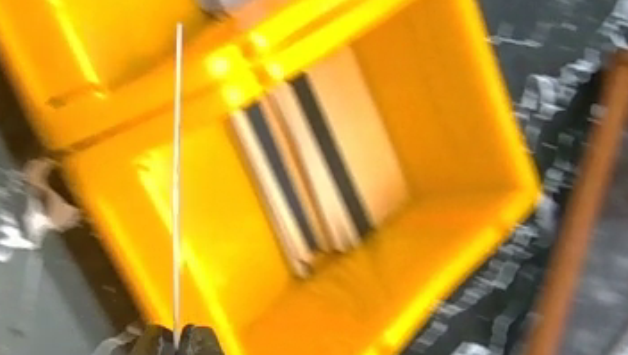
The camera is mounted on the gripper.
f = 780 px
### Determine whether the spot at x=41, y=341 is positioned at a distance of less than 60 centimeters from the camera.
yes

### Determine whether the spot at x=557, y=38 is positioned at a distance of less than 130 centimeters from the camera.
yes

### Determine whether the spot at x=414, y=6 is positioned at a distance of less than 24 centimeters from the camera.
no

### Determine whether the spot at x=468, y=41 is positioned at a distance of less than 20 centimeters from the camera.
no

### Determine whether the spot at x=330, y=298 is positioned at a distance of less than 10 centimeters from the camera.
no

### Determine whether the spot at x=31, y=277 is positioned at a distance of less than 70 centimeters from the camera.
yes

